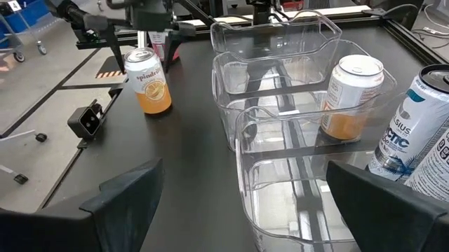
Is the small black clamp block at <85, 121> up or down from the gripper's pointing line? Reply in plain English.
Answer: In gripper coordinates, pointing straight at the small black clamp block at <85, 121> requires the gripper to move down.
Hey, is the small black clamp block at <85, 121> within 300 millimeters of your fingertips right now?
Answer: No.
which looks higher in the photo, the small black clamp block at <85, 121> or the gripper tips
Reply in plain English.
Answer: The small black clamp block at <85, 121> is higher in the photo.
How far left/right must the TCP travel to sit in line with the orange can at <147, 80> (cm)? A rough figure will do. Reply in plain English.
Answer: The lateral offset of the orange can at <147, 80> from the gripper fingertips is 15 centimeters to the left.
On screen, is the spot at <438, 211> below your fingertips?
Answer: Yes.
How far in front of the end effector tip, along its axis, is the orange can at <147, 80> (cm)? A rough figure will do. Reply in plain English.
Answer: The gripper's remaining advance to be level with the orange can at <147, 80> is 32 centimeters.
